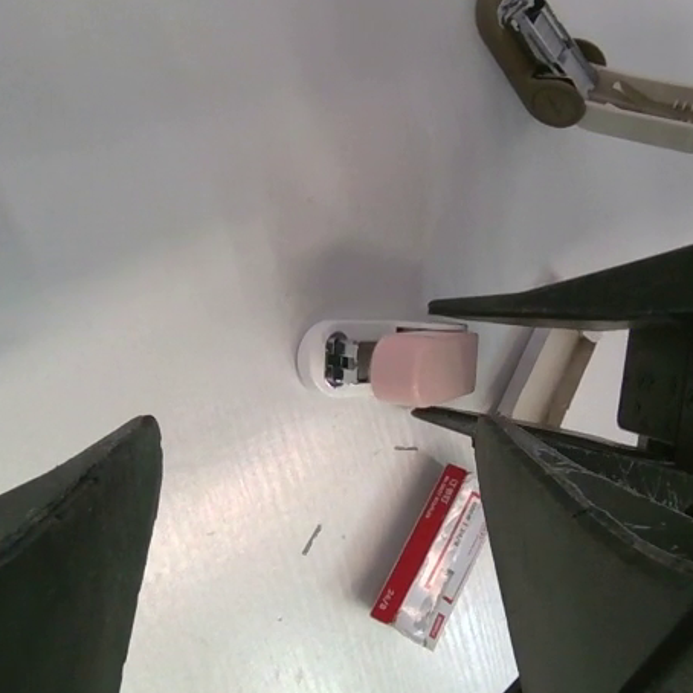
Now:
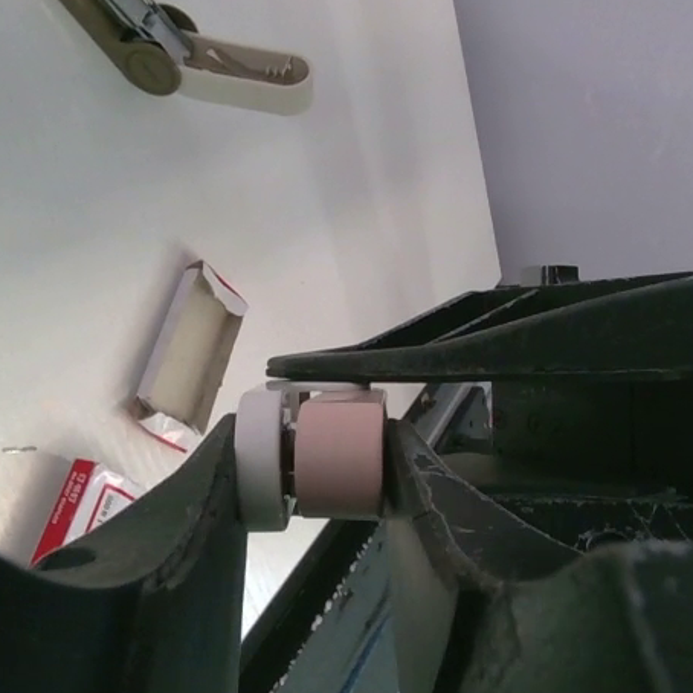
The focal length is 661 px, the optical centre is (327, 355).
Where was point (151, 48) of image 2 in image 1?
[563, 84]
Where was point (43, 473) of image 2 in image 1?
[419, 472]
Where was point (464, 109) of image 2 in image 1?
out of view
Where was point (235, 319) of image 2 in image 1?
[589, 345]
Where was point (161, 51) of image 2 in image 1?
[571, 87]
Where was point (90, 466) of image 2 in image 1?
[462, 473]
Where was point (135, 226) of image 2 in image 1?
[515, 252]
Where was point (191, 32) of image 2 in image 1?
[599, 65]
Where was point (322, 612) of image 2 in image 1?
hidden
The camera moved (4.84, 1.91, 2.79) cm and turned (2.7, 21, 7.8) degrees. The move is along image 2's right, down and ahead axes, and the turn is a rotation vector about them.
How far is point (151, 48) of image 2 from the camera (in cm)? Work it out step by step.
Same point in image 1: (563, 84)
Lens distortion: small
With the camera's turn undone = (563, 84) rotated by (-2.7, -21, -7.8) degrees = (277, 121)
Shift in x = 277 - 151 = 126 px
Pixels from centre = 277 - 327 = -50 px
Depth = (focal length * move right - pixels from centre * move ahead) / shift = (661 * 4.84 - (-50) * 2.79) / 126 = (3199.24 - (-139.5)) / 126 = 3338.74 / 126 = 26.5 cm
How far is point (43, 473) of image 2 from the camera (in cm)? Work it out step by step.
Same point in image 1: (419, 472)
Lens distortion: small
With the camera's turn undone = (419, 472) rotated by (-2.7, -21, -7.8) degrees = (192, 509)
Shift in x = 192 - 43 = 149 px
Pixels from centre = 192 - 327 = -135 px
Depth = (focal length * move right - pixels from centre * move ahead) / shift = (661 * 4.84 - (-135) * 2.79) / 149 = (3199.24 - (-376.65)) / 149 = 3575.89 / 149 = 24.0 cm
